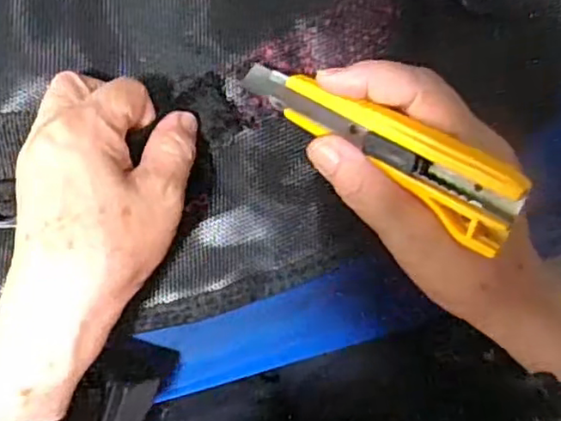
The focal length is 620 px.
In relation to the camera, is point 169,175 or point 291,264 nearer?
point 169,175

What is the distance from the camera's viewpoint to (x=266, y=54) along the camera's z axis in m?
0.349

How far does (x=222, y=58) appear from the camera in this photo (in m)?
0.348

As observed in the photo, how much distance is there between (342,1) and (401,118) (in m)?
0.111

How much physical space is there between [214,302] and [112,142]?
0.112 m

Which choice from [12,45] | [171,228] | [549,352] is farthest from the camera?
[12,45]

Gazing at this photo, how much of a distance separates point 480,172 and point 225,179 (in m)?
0.143

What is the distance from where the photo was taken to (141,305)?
0.347 m

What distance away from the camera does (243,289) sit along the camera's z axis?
13.64 inches

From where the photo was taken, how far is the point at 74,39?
1.151 feet

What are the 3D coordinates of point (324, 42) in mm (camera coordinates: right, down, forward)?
(25, -97, 353)

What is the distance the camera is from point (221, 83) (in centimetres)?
34.7

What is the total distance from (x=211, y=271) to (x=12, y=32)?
7.03 inches

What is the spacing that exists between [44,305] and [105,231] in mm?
40

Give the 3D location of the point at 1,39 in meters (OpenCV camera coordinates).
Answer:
(-0.159, -0.097, 0.351)

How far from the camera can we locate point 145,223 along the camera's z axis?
273 mm

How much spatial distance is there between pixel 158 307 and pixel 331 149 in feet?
0.434

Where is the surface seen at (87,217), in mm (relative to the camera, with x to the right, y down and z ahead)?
(-80, 3, 259)

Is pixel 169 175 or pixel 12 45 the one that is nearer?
pixel 169 175

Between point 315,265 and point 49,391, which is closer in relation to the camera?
point 49,391

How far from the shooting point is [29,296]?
26.6 cm

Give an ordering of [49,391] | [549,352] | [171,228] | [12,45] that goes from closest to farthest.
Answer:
[49,391] → [171,228] → [549,352] → [12,45]

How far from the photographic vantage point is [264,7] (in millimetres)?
355
